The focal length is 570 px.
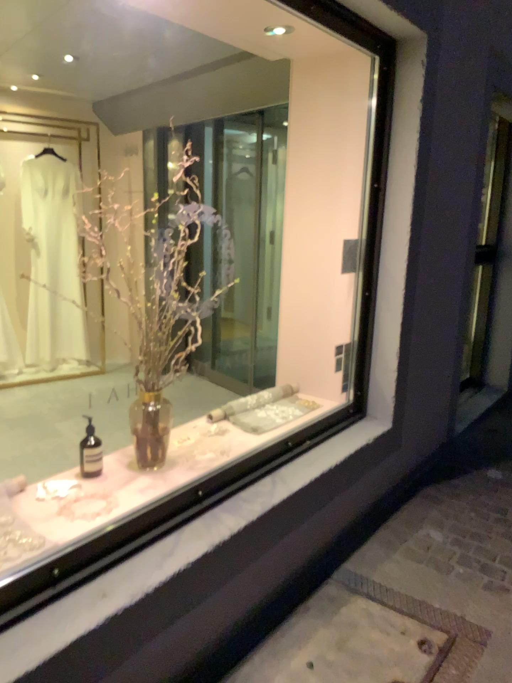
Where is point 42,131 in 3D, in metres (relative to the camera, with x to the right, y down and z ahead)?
(-1.59, -1.52, 4.27)

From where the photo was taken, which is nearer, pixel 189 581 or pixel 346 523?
pixel 189 581

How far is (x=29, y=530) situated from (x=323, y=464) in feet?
3.64

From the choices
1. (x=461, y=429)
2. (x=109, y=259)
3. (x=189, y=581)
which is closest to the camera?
(x=189, y=581)

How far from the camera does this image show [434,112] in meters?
2.59

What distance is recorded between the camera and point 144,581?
58.4 inches

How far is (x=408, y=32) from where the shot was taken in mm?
2285

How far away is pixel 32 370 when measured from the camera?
448 cm

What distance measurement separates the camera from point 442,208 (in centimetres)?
279

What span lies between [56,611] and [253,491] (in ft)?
2.58

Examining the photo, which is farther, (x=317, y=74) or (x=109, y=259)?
(x=317, y=74)

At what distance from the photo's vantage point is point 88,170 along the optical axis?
4559mm

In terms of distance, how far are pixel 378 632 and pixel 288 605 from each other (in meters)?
0.31

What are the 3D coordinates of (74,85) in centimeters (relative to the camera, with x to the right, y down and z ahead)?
(-134, -184, 424)

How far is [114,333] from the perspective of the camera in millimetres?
4914

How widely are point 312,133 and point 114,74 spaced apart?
73.9 inches

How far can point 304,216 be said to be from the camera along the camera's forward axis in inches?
108

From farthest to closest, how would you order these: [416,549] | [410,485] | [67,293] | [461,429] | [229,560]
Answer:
1. [67,293]
2. [461,429]
3. [410,485]
4. [416,549]
5. [229,560]

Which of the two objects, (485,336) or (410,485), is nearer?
(410,485)

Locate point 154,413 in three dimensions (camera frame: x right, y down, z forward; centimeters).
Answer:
(-35, 28, 199)

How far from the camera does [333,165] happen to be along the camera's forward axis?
2.66m

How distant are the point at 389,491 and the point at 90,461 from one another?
4.98ft

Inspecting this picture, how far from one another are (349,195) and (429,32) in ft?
2.47
